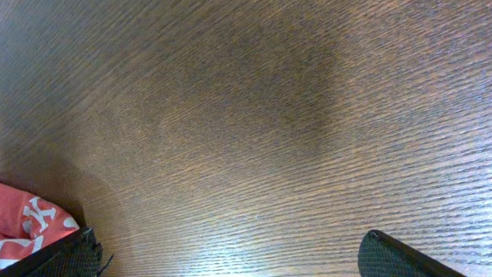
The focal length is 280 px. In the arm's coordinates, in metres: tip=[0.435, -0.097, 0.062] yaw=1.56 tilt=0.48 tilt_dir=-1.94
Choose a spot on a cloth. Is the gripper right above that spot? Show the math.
Cloth: at (7, 223)
Where the gripper would land: (284, 174)
Error right in the picture ≈ -0.272 m
Error up in the picture ≈ -0.096 m
Picture right, in the arm's axes = (cos(yaw), sin(yaw)) = (cos(1.56), sin(1.56)) = (0.011, 1.000)
Picture up, in the arm's axes = (-sin(yaw), cos(yaw)) = (-1.000, 0.011)
Move = error right × picture right + error up × picture up = -0.272 × (0.011, 1.000) + (-0.096) × (-1.000, 0.011) = (0.093, -0.273) m
New position = tip + move = (0.435, -0.097) + (0.093, -0.273) = (0.528, -0.370) m
Length of the move = √(0.093² + (-0.273)²) = 0.288 m
Lined up (within 0.02 m)? 0.288 ≥ 0.02, so no
